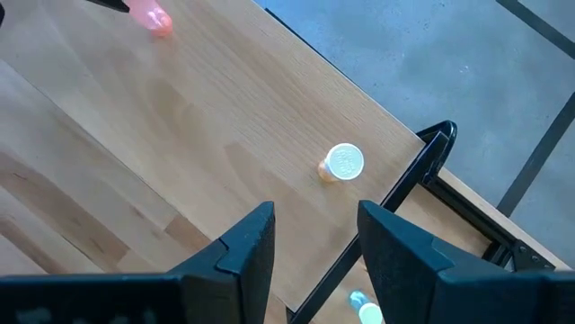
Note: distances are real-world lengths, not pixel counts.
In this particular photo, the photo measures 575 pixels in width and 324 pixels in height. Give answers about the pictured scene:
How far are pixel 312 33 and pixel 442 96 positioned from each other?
0.668m

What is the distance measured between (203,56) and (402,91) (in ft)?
4.016

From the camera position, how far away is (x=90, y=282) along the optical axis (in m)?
0.034

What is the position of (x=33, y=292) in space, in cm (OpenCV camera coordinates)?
(-3.1, 1.5, 3.4)

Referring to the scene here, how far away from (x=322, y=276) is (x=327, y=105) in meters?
0.156

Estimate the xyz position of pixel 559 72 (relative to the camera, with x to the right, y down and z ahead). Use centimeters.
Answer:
(129.7, -44.3, 141.1)

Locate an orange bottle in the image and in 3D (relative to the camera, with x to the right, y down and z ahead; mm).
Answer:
(341, 164), at (34, 1, 206)

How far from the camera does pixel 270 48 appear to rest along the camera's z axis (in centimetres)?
28.2

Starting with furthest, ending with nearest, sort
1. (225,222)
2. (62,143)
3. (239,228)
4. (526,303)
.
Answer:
(62,143)
(225,222)
(239,228)
(526,303)

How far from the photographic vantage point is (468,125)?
1336 mm

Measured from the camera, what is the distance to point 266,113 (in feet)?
0.894

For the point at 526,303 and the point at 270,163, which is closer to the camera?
the point at 526,303

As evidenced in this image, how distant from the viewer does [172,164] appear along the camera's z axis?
26.0cm

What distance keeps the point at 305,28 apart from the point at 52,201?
121.4cm

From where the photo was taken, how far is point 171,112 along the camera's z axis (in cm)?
26.6

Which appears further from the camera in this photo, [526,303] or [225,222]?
[225,222]

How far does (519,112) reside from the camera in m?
1.367

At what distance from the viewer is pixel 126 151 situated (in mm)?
259
